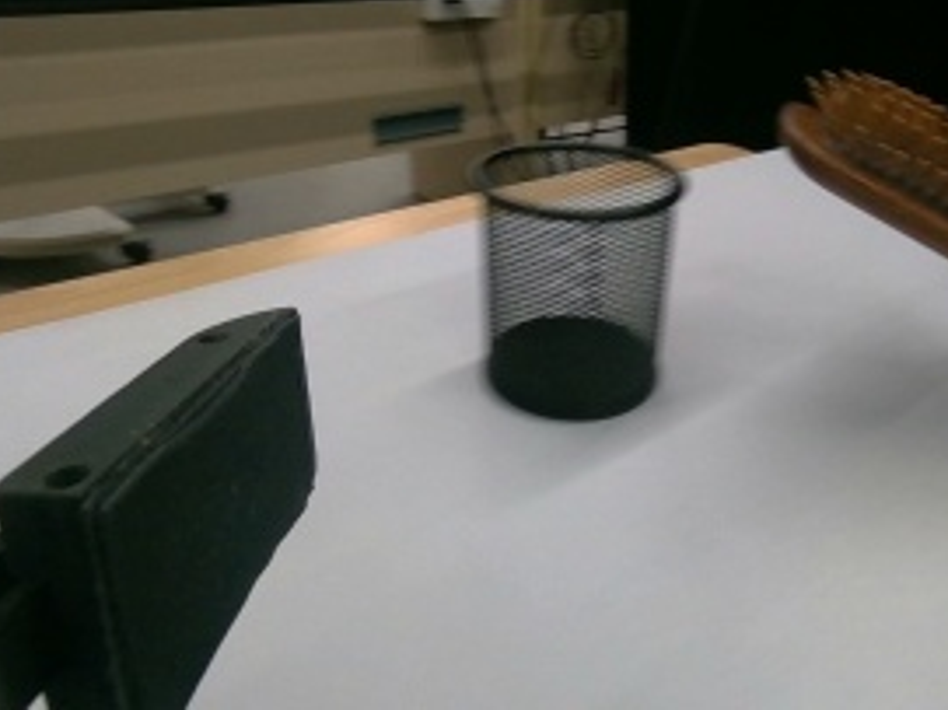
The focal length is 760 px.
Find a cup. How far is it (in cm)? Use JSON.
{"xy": [575, 278], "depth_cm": 29.3}
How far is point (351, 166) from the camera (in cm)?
240.6
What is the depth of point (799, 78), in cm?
162.0
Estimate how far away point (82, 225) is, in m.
1.721
